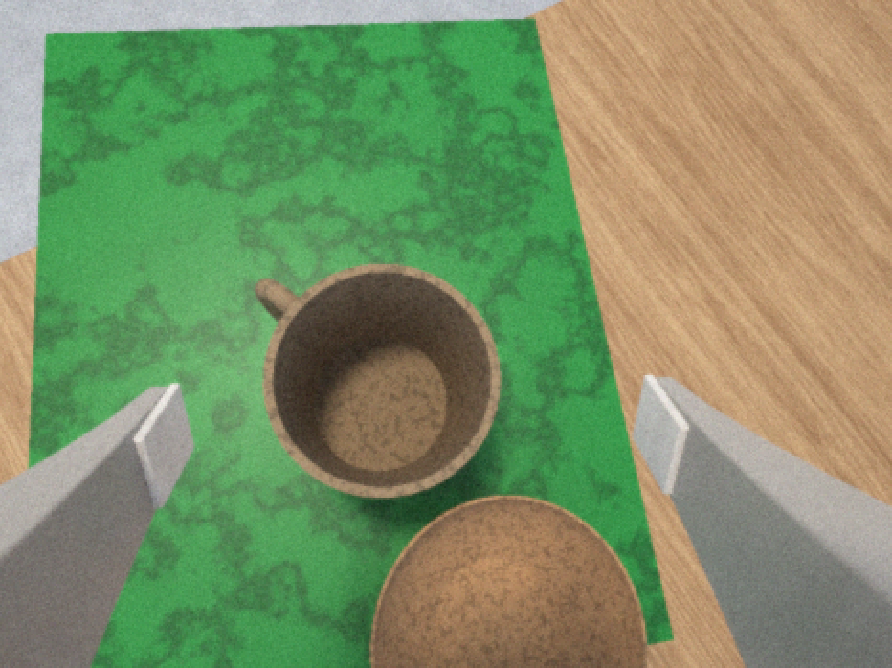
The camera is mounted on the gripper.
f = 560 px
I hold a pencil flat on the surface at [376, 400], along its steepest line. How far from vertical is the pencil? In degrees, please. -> Around 90°.
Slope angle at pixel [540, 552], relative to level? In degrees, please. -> Around 39°.
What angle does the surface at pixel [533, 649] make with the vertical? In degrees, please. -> Around 90°.
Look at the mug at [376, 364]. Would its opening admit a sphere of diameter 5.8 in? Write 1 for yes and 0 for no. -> 0
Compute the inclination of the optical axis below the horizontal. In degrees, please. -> Around 74°.
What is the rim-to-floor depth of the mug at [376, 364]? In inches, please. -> Around 3.5 in.
